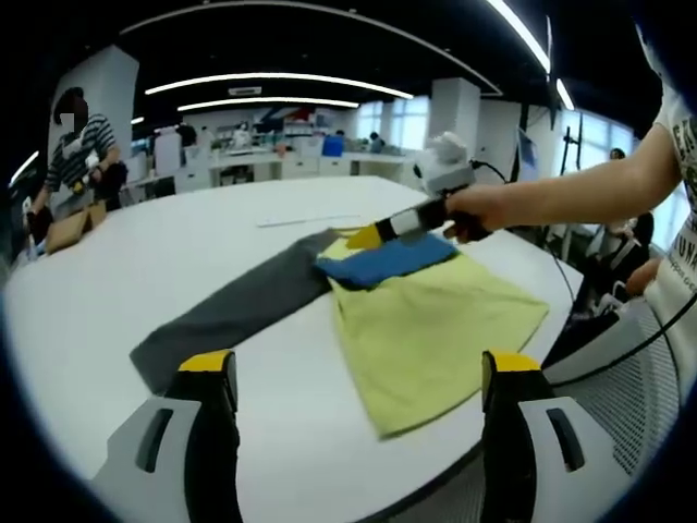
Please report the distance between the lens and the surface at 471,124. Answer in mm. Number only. 3572
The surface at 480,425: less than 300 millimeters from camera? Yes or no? yes
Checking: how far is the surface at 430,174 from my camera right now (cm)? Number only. 25.8
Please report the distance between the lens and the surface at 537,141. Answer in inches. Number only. 115.2
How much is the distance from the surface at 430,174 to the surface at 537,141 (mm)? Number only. 4722
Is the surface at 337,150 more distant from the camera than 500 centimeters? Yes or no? no
